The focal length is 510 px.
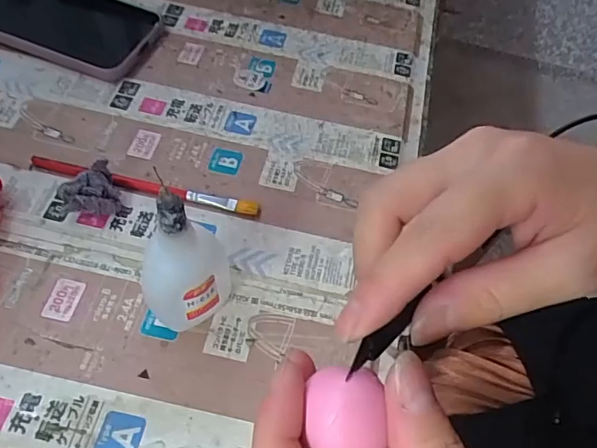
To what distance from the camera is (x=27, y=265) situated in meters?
0.287

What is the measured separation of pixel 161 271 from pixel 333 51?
25.8 centimetres

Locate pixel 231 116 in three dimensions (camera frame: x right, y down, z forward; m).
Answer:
(-0.048, -0.077, 0.363)

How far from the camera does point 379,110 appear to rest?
1.231 feet

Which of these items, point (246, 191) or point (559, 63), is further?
point (559, 63)

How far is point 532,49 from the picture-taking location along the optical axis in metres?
1.739

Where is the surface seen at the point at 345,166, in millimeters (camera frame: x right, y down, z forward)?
(32, -39, 345)

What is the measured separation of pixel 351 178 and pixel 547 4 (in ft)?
6.329

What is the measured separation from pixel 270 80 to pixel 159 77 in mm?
84

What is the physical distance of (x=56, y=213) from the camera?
0.307 meters

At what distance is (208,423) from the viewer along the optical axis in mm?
247

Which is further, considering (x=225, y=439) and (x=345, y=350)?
(x=345, y=350)

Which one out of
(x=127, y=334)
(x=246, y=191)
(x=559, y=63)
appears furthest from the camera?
(x=559, y=63)

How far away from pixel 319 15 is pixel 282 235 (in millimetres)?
230

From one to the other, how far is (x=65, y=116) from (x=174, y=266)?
0.607ft

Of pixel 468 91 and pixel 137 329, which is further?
pixel 468 91

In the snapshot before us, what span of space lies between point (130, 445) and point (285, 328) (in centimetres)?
9.4

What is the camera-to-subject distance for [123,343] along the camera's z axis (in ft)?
0.873

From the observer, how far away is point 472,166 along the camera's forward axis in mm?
155

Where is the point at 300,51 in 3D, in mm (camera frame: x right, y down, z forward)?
(1, -138, 409)

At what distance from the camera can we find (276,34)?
1.378 ft

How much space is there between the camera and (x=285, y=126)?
36.2 cm

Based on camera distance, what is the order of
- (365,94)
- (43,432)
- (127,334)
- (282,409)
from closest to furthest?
(282,409) → (43,432) → (127,334) → (365,94)
